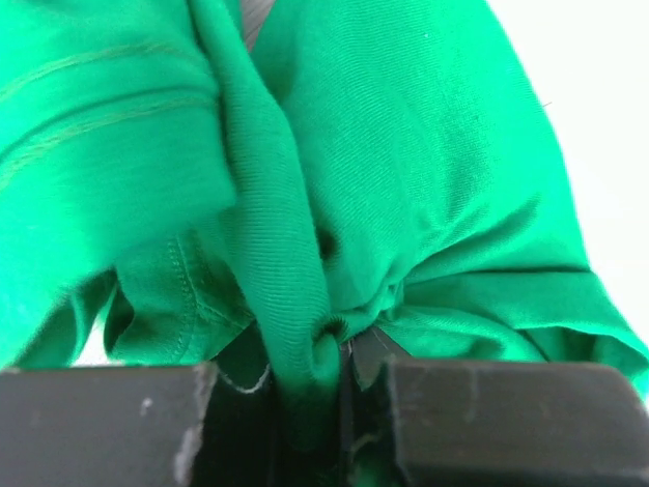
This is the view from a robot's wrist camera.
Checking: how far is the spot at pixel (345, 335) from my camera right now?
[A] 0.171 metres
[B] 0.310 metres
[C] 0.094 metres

C

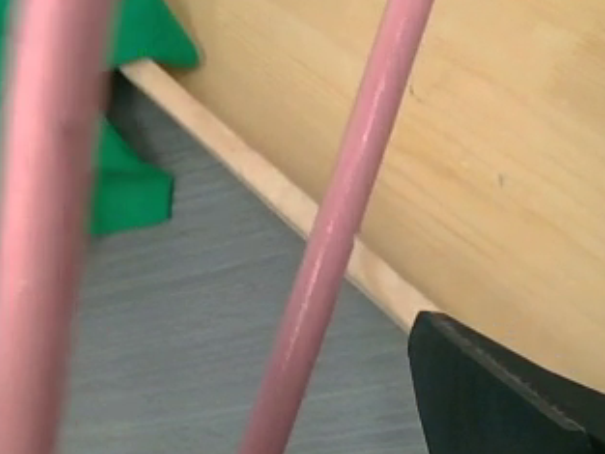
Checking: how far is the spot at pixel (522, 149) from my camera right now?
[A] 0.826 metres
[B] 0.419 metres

B

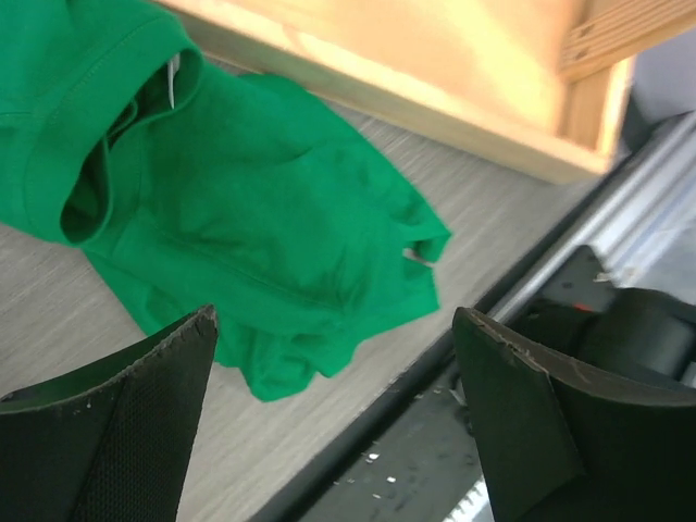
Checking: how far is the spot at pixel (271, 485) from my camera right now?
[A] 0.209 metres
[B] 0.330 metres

B

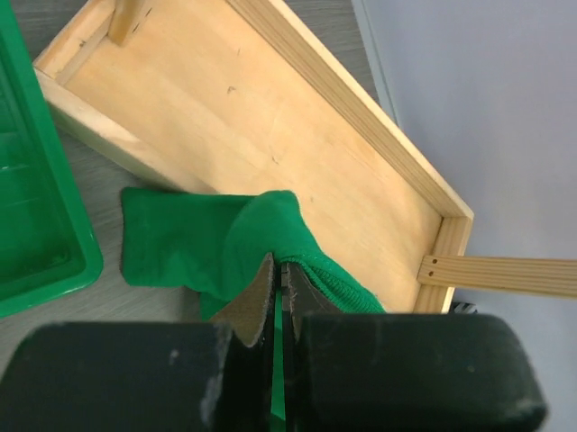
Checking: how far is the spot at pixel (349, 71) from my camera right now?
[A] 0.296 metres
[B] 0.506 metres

B

